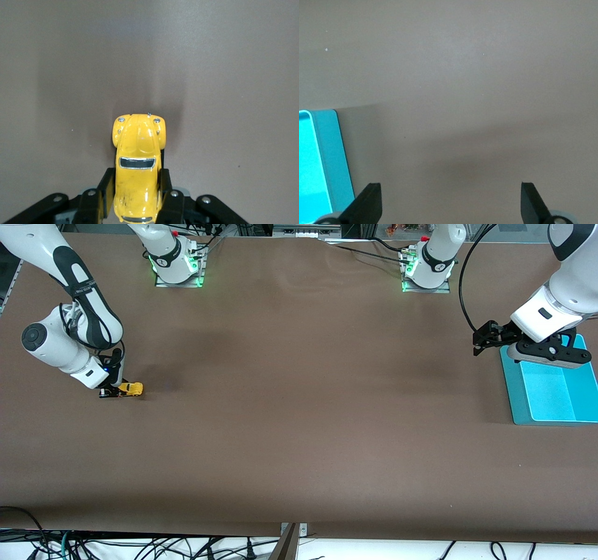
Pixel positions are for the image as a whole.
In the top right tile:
Prompt: How far must I translate sideways so my jaws align with the turquoise tray at (331, 149)? Roughly is fine.
Response: Maybe 28 cm to the left.

Prompt: I need the approach-axis distance from the fingertips to the turquoise tray at (331, 149). Roughly is fine.
Response: The turquoise tray at (331, 149) is 34 cm ahead.

